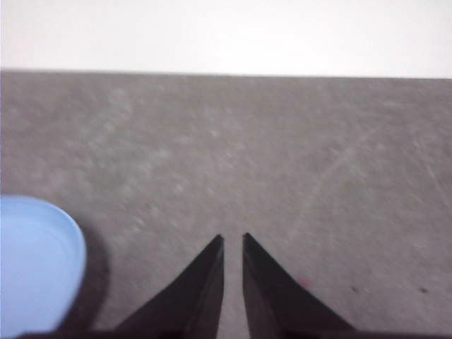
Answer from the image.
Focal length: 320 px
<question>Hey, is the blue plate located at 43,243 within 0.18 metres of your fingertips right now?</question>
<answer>No</answer>
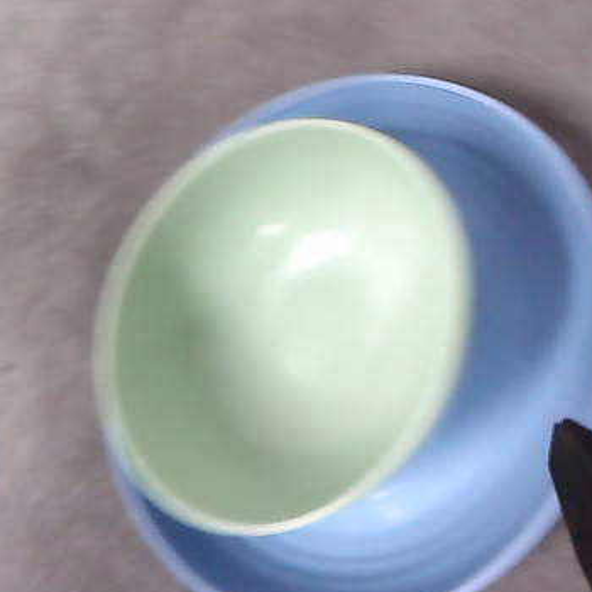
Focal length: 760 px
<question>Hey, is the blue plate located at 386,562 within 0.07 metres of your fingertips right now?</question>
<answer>No</answer>
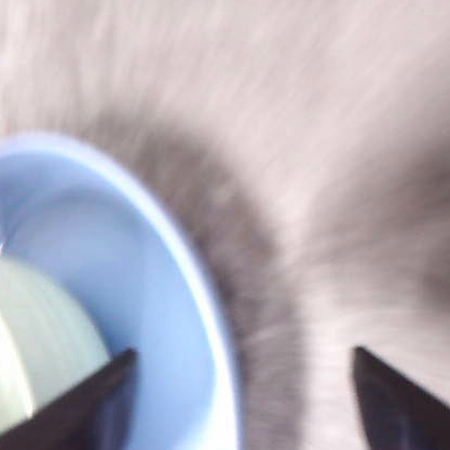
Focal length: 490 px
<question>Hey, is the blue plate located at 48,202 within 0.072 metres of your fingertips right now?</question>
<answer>No</answer>
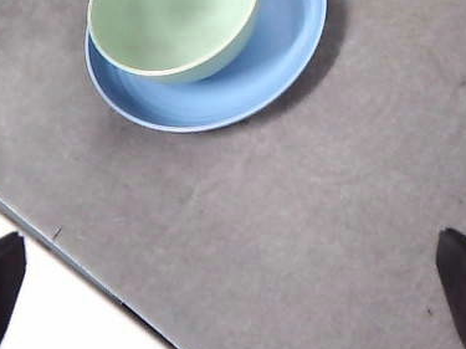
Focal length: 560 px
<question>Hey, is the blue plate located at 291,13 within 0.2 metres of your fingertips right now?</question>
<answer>No</answer>
